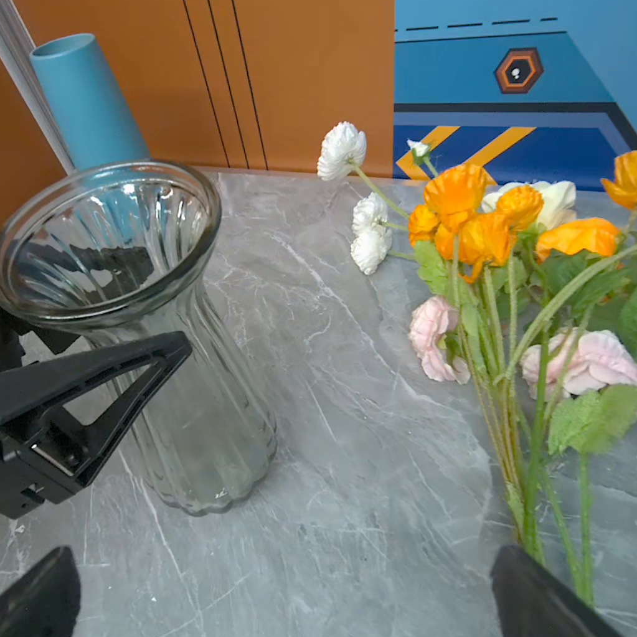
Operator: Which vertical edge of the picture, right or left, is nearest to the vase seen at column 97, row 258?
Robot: Left
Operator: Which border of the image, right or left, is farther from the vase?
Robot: Right
